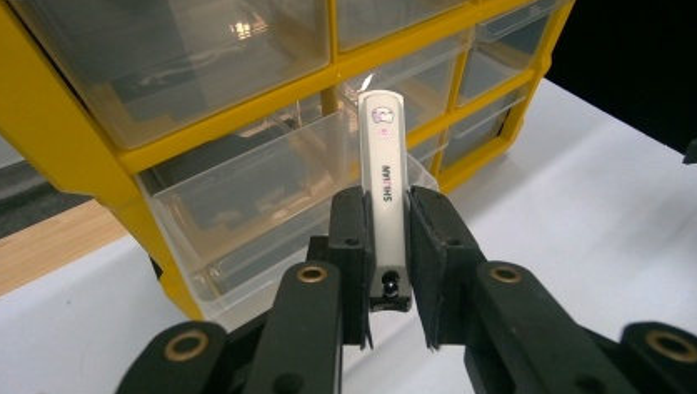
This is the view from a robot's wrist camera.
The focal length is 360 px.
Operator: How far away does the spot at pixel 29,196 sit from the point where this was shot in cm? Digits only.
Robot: 125.5
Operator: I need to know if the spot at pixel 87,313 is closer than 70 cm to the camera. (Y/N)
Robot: Y
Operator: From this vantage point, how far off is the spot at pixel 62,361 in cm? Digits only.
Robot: 31.0
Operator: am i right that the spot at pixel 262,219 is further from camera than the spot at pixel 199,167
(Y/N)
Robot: Y
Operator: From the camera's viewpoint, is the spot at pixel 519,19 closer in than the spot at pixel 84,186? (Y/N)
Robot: N
